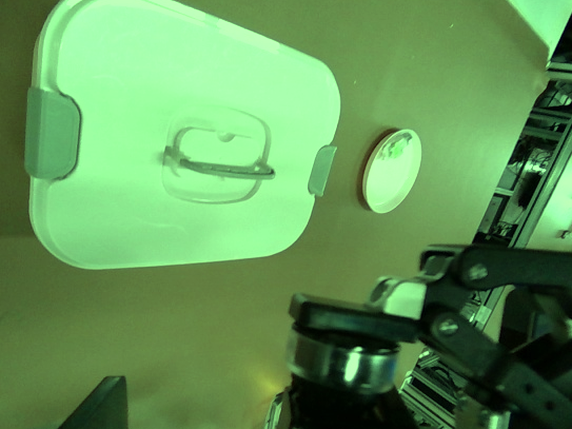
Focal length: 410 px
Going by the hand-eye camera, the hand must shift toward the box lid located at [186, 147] up.
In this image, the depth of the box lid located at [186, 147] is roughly 38.4 centimetres.
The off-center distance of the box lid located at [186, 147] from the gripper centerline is 7.1 centimetres left.
